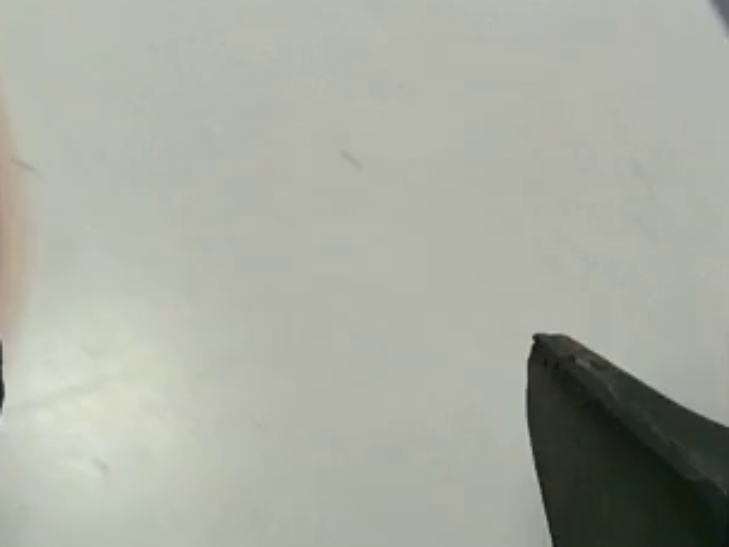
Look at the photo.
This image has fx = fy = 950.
Query: Guess how far the surface at [252, 236] is from the lens. Reply in plain English.
Result: I'd estimate 22.5 inches.
Query: the depth at the surface at [447, 245]? Reply in plain English.
Result: 24.5 inches, roughly.
Query: farther from camera: the surface at [8, 3] or the surface at [703, 394]? Reply in plain English.
Result: I'd go with the surface at [703, 394].
Query: which is deeper the surface at [492, 473] or the surface at [603, 257]
Reply in plain English.
Result: The surface at [603, 257] is further.
Query: What's the distance to the surface at [85, 531] from the camera position? Reply in plain English.
Result: 18.8 inches or so.
Query: How far from the surface at [492, 473] is the surface at [8, 3]? Reply in plain English.
Result: Close to 16.2 inches.
